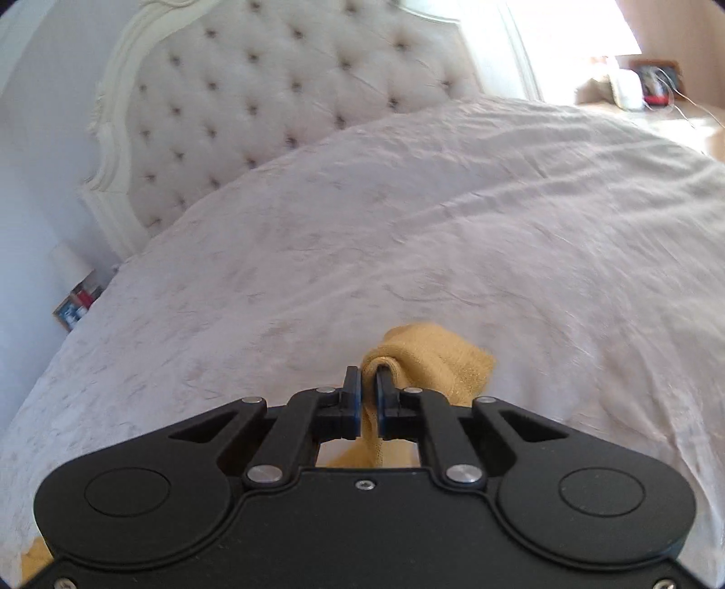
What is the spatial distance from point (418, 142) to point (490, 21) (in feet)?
1.849

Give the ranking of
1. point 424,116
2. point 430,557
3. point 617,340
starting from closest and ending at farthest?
point 430,557 → point 617,340 → point 424,116

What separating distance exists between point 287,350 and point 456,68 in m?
0.848

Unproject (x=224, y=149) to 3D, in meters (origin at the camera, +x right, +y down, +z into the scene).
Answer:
(-0.450, -0.468, 0.916)

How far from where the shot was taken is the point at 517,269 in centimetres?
29.2

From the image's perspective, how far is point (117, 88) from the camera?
2.539ft

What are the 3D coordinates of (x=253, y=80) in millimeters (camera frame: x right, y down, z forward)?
(-331, -635, 791)

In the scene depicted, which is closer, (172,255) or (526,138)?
(526,138)

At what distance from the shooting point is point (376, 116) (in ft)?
2.752

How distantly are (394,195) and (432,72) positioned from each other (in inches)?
20.52

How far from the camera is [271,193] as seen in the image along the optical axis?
2.246 ft

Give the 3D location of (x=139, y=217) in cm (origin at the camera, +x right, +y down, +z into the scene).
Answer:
(-89.9, -32.5, 108.5)

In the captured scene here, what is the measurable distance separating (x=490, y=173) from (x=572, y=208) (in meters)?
0.162

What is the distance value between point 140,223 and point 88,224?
0.441 m

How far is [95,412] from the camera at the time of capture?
1.473 ft

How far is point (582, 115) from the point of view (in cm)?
43.7

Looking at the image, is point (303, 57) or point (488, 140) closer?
point (488, 140)

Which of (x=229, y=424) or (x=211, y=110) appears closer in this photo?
(x=229, y=424)

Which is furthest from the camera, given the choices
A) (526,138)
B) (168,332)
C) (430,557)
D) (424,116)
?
(424,116)

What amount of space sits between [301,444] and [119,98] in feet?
4.481

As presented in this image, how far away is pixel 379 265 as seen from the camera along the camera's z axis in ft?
1.353

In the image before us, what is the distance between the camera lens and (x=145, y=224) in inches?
43.45

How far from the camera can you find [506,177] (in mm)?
437
